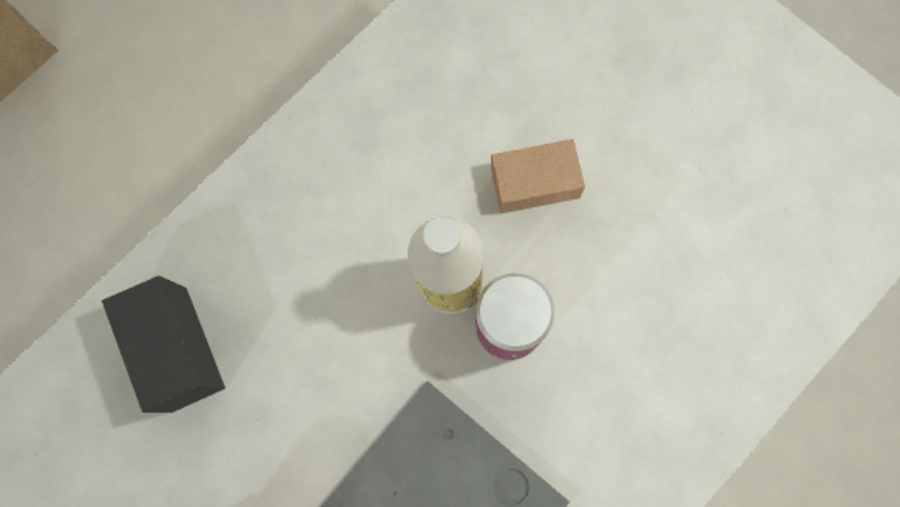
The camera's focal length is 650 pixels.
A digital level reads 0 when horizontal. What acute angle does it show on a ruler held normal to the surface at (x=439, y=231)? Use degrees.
90°
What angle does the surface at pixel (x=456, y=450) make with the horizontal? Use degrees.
0°
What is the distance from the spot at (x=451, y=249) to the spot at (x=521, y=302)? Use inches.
4 inches
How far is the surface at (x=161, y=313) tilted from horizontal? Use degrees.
1°
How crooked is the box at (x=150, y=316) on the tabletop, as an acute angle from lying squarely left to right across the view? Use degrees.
66°
